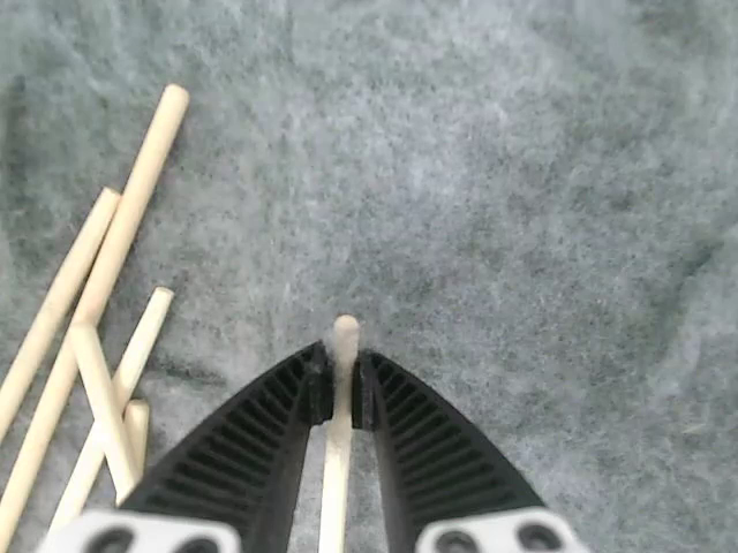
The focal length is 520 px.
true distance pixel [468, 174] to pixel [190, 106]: 2.7 inches.
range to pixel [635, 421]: 5.1 inches.
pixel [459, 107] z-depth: 4.9 inches.
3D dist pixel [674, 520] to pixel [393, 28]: 5.5 inches.
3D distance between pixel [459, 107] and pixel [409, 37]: 0.8 inches.
